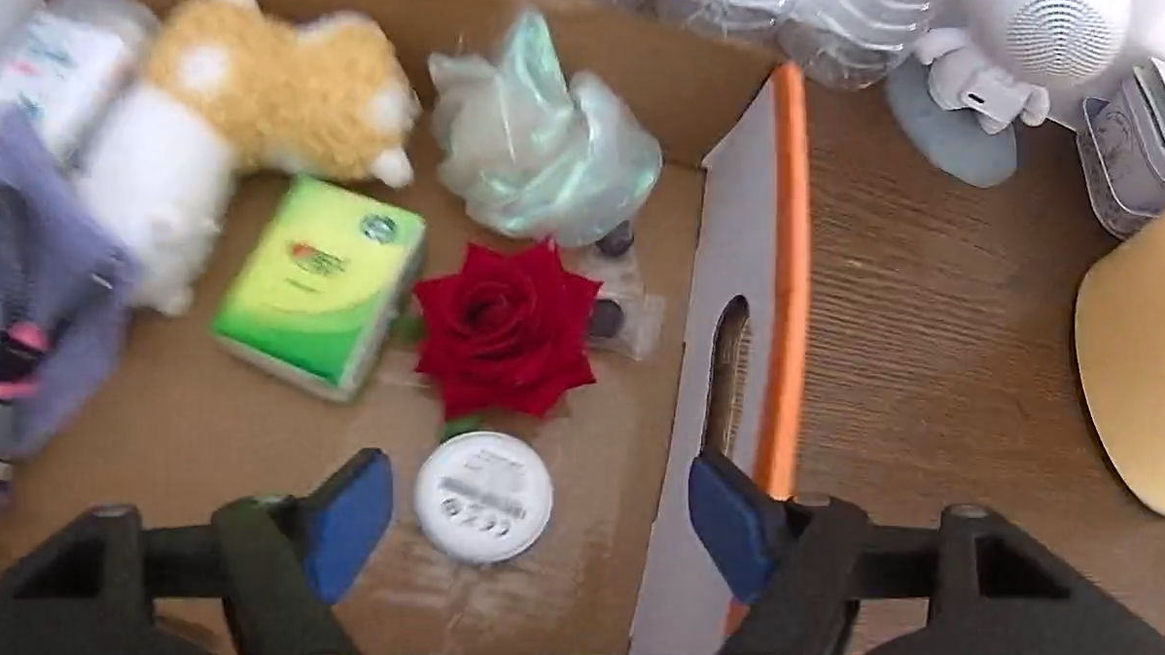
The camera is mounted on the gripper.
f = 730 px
1. Suppose a toss meant for the plush dog hit the white round lid instead. Did it go wide to the right or left of the target, as seen by the camera?
right
2. Could the gripper sweep through the whole left half of the photo and hit the green tissue pack?
yes
3. Which side edge of the image is the white round lid not nearer to than the plush dog, left or right?
left
4. Turn the image upside down: which of the plush dog or the green tissue pack would now appear higher?
the green tissue pack
